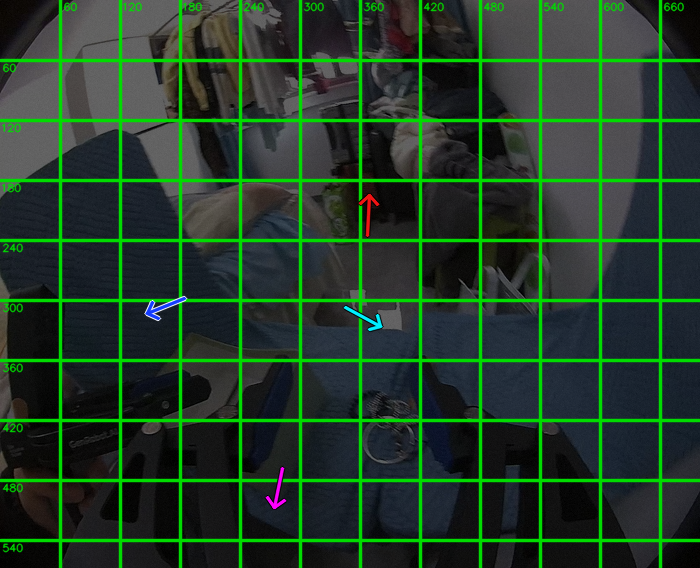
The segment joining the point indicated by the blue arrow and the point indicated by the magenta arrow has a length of 0.36 meters.
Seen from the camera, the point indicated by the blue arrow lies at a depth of 0.36 meters.
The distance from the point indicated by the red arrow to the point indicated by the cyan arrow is 1.00 meters.
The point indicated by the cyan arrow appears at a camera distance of 1.06 meters.
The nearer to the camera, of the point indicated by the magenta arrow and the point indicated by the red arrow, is the point indicated by the magenta arrow.
